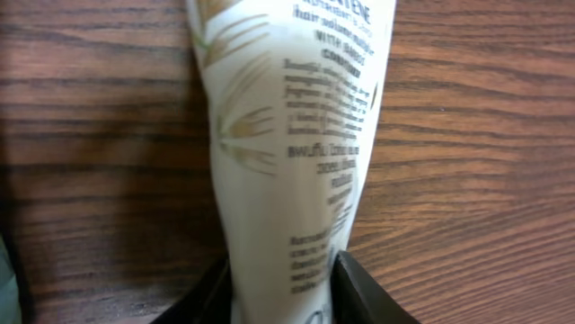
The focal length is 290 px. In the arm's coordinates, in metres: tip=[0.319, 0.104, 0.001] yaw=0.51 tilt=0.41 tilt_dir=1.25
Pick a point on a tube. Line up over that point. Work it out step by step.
Tube: pixel (292, 54)
Where the gripper would land: (284, 267)
Gap right in the image ~ -0.003 m
Gap up in the image ~ 0.064 m
Image right, in the arm's axes = (cos(yaw), sin(yaw)) = (cos(0.51), sin(0.51)) = (0.873, 0.488)
Image up, in the arm's axes = (-sin(yaw), cos(yaw)) = (-0.488, 0.873)
Move = gap right * image right + gap up * image up = -0.003 * (0.873, 0.488) + 0.064 * (-0.488, 0.873) = (-0.034, 0.054) m
Target = tip + move = (0.319, 0.104) + (-0.034, 0.054) = (0.285, 0.158) m
Length of the move = sqrt((-0.034)**2 + 0.054**2) = 0.064 m
Already lined up (within 0.02 m)? 0.064 >= 0.02, so no
